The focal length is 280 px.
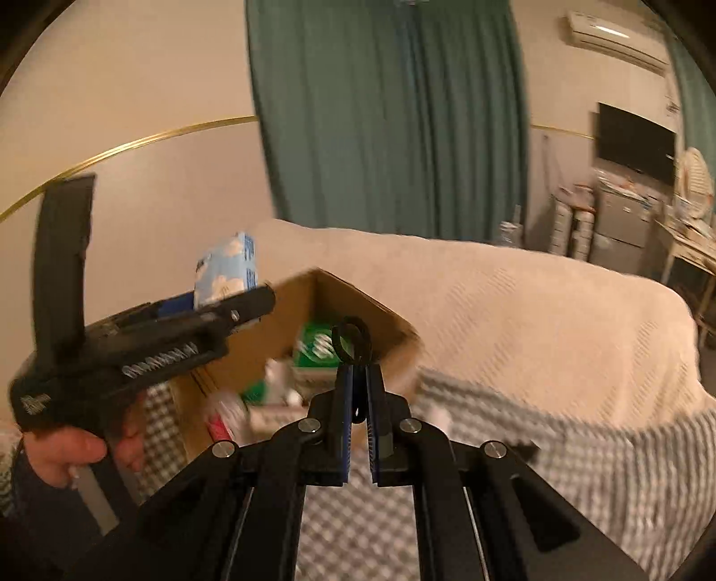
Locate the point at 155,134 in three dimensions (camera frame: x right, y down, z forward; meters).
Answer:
(-0.632, -0.519, 0.574)

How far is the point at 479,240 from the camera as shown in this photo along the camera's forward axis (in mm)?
2198

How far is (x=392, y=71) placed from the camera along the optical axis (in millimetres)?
1469

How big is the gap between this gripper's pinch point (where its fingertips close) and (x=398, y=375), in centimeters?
14.7

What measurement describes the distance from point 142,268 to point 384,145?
1.54 m

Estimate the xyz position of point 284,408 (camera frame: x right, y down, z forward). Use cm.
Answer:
(-7.4, 11.1, 26.0)

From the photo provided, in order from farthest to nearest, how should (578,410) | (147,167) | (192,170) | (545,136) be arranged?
(545,136)
(192,170)
(147,167)
(578,410)

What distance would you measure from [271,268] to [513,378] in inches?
24.05

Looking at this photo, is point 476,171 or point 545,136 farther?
point 476,171

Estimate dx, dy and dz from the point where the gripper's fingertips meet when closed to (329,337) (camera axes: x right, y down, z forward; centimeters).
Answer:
(-4.0, 1.7, 25.3)

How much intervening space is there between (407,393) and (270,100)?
1.17 metres

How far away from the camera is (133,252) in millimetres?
636

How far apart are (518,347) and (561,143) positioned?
1956 millimetres

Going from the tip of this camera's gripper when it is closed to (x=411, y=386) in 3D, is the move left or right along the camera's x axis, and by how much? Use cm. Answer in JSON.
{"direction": "right", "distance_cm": 6.1}

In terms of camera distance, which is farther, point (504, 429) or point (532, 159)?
point (532, 159)

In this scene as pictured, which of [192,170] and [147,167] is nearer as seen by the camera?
[147,167]

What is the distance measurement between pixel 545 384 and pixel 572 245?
5.073 feet

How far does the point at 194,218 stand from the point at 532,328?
978 millimetres

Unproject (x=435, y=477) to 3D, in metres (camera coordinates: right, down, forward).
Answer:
(0.020, 0.046, 0.059)

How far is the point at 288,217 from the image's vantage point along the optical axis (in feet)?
3.64

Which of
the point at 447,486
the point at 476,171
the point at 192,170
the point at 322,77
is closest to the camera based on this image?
the point at 447,486

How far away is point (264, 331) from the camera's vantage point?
1.298 ft

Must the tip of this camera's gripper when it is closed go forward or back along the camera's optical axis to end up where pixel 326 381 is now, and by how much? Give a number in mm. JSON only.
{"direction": "forward", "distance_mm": 210}

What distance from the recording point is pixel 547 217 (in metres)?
1.67

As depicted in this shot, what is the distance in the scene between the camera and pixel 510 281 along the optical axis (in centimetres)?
46.1

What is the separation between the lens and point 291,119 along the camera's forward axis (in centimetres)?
101.0

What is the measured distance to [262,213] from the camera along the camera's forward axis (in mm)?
1007
